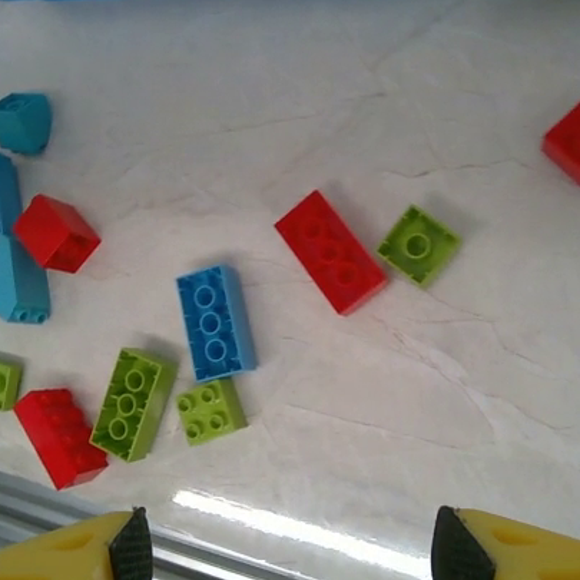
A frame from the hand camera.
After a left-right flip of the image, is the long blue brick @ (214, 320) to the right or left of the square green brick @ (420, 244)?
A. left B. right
B
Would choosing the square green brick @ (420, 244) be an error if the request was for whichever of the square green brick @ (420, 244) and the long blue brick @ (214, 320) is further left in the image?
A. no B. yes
B
